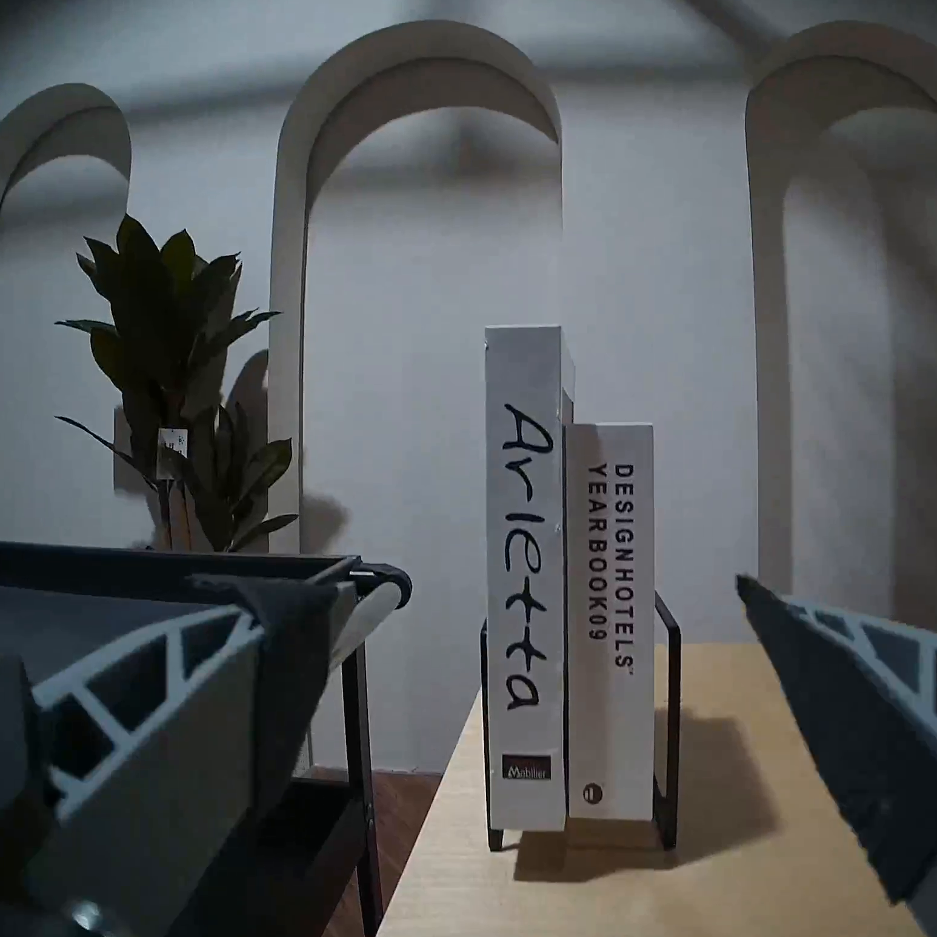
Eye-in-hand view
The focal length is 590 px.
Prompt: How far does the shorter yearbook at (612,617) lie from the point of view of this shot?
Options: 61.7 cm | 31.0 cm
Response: 31.0 cm

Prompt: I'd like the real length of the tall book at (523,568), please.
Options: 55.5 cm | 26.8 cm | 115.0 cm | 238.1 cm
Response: 26.8 cm

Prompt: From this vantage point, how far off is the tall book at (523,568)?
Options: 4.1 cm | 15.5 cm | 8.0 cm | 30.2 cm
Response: 30.2 cm

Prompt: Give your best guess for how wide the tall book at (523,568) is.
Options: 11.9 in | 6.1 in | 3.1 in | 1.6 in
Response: 1.6 in

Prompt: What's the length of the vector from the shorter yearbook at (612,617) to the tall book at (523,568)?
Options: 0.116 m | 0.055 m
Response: 0.055 m

